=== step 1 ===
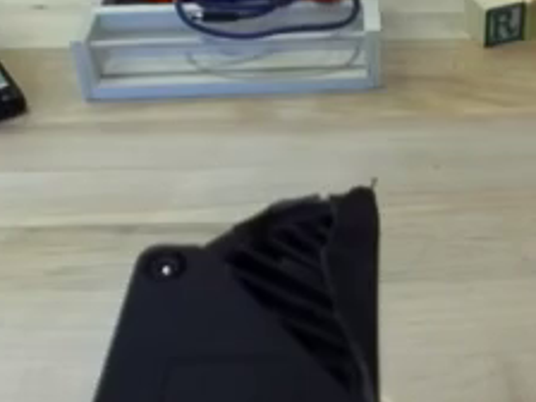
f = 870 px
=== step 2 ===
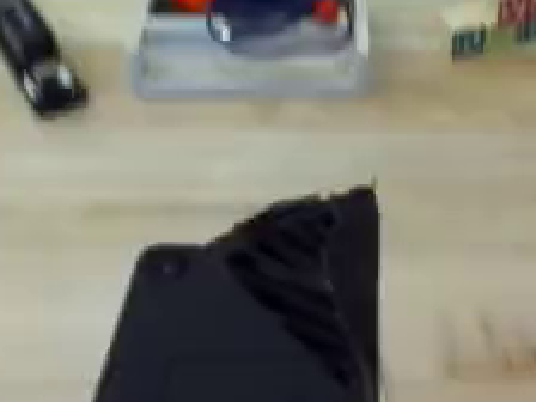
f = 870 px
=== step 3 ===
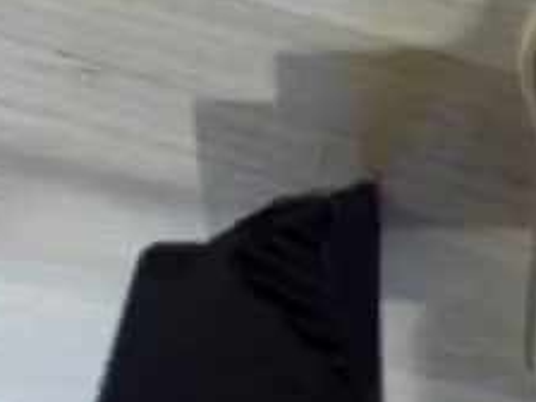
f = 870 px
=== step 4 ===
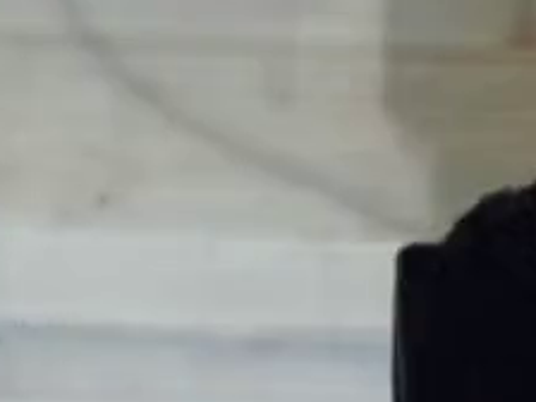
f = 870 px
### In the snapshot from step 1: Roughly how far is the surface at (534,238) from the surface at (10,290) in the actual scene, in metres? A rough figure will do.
0.25

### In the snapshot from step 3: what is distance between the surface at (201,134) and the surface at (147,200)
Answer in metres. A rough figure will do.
0.02

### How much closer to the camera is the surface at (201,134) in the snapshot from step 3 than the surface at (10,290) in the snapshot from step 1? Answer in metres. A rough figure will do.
0.23

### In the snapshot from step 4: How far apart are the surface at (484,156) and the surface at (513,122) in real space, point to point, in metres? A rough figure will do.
0.02

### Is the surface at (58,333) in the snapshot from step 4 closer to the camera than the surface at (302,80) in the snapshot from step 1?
yes

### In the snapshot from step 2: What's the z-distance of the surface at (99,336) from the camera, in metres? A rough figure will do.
0.54

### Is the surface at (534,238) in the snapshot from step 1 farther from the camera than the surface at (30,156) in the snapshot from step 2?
no

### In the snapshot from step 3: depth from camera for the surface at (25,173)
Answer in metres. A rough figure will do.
0.21

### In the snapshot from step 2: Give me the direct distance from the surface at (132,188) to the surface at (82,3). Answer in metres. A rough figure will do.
0.24

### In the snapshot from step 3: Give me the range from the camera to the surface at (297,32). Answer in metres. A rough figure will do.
0.18

